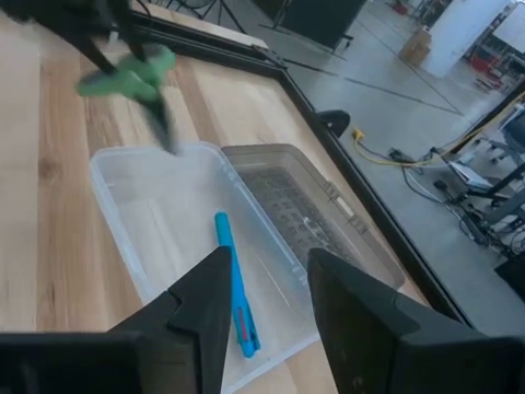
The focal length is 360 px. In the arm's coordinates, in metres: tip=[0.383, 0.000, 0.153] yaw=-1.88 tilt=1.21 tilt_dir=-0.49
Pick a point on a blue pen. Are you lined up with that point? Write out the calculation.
Blue pen: at (248, 338)
Where the gripper would land if lowered vertically: below the image
Offset right in the image ≈ 0.069 m
Offset up in the image ≈ 0.054 m
Image right, in the arm's axes = (cos(yaw), sin(yaw)) = (cos(-1.88), sin(-1.88)) = (-0.304, -0.953)
Image up, in the arm's axes = (-sin(yaw), cos(yaw)) = (0.953, -0.304)
Move = offset right × image right + offset up × image up = 0.069 × (-0.304, -0.953) + 0.054 × (0.953, -0.304) = (0.030, -0.082) m
Goal = tip + move = (0.383, 0.000) + (0.030, -0.082) = (0.413, -0.082) m
Distance to move = √(0.030² + (-0.082)²) = 0.087 m
Lined up (within 0.02 m)? 0.087 ≥ 0.02, so no
